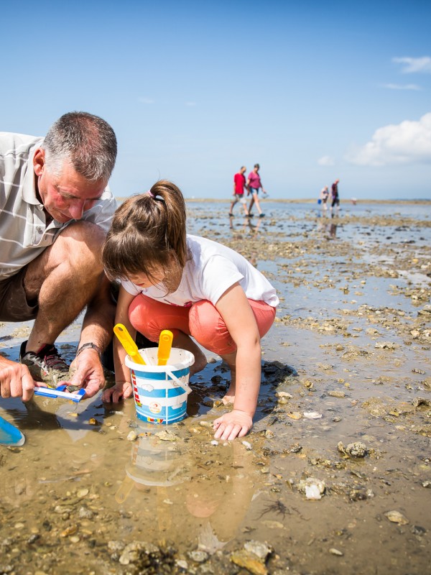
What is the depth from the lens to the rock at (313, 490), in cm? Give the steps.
Edges: (297, 486), (325, 486)
Real span across the line of sight ≈ 11.6 cm
Span in the image = 325 − 297 = 28 px
Focal length ≈ 460 px
Depth = focal length × real span / span in the image = 460 × 11.6 / 28 = 190.6 cm
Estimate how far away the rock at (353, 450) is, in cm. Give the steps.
Edges: (337, 450), (369, 450)
Real span across the line of sight ≈ 14.6 cm
Span in the image = 369 − 337 = 32 px
Depth = focal length × real span / span in the image = 460 × 14.6 / 32 = 209.9 cm
